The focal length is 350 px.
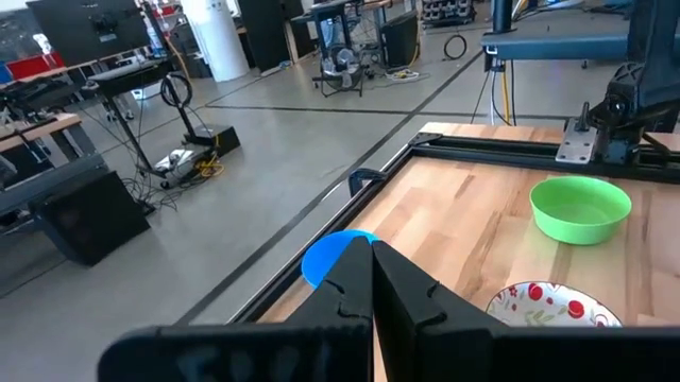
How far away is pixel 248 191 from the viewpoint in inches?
107.88

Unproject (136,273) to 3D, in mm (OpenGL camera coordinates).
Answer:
(-1299, -497, -2146)

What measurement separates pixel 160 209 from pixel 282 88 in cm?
301.3

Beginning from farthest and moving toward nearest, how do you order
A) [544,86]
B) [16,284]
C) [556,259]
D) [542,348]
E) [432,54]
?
[432,54]
[544,86]
[16,284]
[556,259]
[542,348]

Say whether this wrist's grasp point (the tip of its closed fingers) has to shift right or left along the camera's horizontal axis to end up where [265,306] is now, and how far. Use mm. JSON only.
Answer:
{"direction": "left", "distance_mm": 121}

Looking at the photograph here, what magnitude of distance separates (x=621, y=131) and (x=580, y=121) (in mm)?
132

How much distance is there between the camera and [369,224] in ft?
1.989

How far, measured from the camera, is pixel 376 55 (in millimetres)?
4987

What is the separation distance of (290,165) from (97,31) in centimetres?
175.4

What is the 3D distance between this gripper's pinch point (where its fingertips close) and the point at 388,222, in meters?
0.497

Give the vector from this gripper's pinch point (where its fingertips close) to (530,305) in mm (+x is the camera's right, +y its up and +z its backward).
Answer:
(193, -101, -260)

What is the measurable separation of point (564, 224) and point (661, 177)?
23.0 centimetres

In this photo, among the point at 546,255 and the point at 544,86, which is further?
the point at 544,86

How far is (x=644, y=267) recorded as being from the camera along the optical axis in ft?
1.360

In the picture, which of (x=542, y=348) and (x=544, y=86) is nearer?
(x=542, y=348)

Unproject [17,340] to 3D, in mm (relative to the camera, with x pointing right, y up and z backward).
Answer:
(-1782, -799, -1869)

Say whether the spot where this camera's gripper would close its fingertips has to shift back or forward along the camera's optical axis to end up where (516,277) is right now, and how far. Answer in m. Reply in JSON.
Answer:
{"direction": "forward", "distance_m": 0.336}

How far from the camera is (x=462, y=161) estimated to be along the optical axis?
0.713 m

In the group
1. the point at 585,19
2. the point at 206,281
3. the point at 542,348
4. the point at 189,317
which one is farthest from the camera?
the point at 206,281

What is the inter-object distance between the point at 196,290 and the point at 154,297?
254 millimetres

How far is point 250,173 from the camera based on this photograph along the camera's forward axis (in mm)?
3003

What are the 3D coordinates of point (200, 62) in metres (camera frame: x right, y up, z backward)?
(-2.582, 2.395, -6.181)

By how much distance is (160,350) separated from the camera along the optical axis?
0.118ft

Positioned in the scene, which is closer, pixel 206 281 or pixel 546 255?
pixel 546 255

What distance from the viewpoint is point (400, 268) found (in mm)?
83

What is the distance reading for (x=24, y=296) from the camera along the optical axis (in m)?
2.197

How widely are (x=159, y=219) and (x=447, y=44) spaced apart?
182.39 inches
